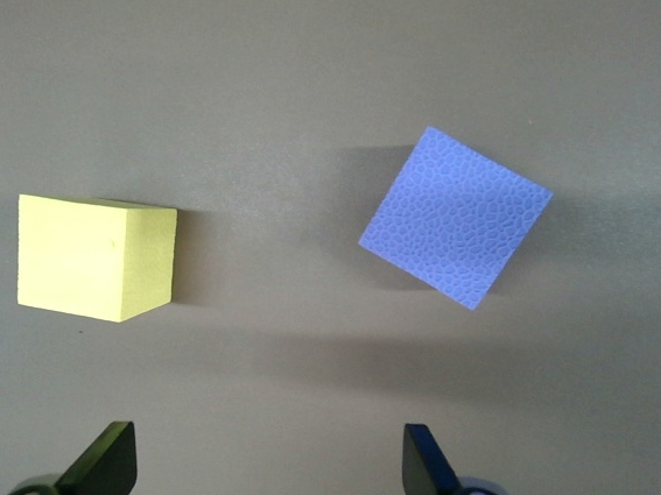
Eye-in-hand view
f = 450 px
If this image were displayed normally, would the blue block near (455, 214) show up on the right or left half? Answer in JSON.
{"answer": "right"}
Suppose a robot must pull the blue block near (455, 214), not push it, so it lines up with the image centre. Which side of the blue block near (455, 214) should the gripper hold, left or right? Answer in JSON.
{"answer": "left"}
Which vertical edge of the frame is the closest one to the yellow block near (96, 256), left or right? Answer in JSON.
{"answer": "left"}
